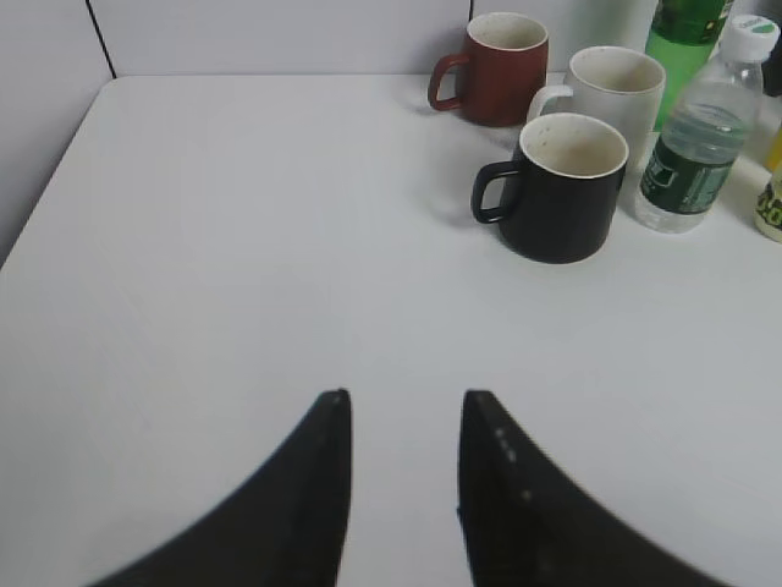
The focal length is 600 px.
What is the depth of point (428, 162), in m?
0.576
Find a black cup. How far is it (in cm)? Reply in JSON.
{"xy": [565, 187], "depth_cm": 43.1}
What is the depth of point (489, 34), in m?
0.612
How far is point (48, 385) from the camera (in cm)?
39.9
